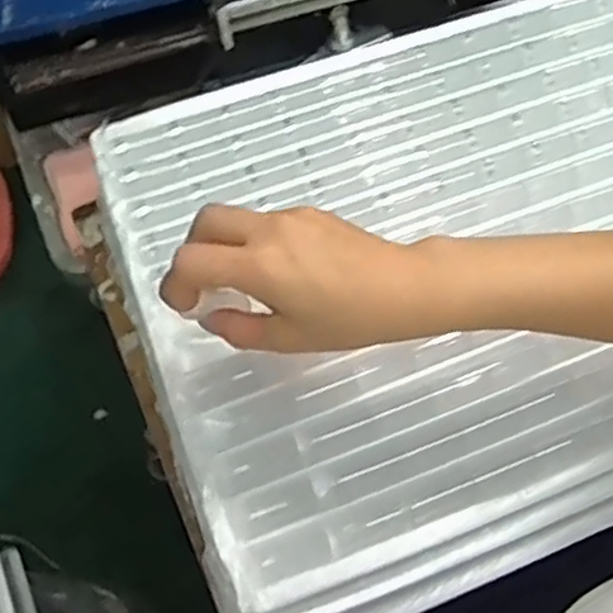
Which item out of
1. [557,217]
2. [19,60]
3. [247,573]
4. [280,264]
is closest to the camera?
[280,264]

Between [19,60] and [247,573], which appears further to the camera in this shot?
[19,60]

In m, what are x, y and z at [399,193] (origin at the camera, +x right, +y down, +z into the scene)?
(0.062, -0.075, 0.523)

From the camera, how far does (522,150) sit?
1.749 feet

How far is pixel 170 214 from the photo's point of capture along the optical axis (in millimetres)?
523

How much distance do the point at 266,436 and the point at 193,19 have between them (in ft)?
1.054

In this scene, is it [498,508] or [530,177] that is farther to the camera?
[530,177]

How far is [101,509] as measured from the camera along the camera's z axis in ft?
4.229

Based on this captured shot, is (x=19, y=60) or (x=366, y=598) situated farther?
(x=19, y=60)

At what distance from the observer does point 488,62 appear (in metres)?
0.567

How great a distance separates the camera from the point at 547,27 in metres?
0.591

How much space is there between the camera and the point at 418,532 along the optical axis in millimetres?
439

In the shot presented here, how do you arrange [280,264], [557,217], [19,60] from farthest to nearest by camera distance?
[19,60], [557,217], [280,264]

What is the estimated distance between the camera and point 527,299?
1.179 feet

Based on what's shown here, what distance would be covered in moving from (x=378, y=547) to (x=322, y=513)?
0.036 metres

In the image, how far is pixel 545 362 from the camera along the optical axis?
459 millimetres

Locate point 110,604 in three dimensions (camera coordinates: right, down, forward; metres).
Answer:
(-0.252, 0.388, 1.066)

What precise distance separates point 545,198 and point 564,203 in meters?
0.015

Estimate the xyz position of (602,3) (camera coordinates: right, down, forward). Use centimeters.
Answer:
(22.6, -23.2, 58.5)

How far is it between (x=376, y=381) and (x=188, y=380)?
0.112 meters

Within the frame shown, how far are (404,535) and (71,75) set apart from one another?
1.337 ft

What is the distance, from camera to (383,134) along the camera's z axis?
0.542 meters

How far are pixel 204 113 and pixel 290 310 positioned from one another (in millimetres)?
237
